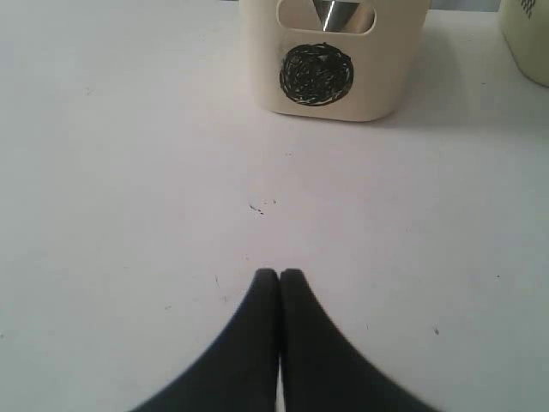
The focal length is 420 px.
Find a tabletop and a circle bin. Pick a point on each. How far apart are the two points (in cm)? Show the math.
Tabletop: pixel (120, 172), depth: about 36.5 cm
Circle bin: pixel (330, 60), depth: about 36.8 cm
Difference in the image plane: about 20.6 cm
Depth difference = 36.8 - 36.5 = 0.3 cm
Total distance = sqrt(difference in the image plane^2 + depth difference^2) = sqrt(20.6^2 + 0.3^2) = 20.6 cm
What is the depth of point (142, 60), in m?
0.522
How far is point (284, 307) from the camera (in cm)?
9.3
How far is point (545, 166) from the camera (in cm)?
37.9
